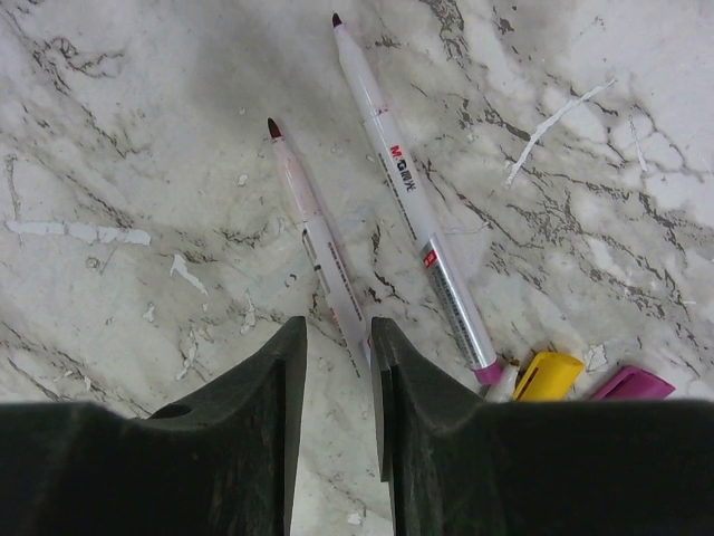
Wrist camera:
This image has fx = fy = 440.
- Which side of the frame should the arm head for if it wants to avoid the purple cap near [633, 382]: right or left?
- Left.
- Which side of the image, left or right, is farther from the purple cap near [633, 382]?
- Left.
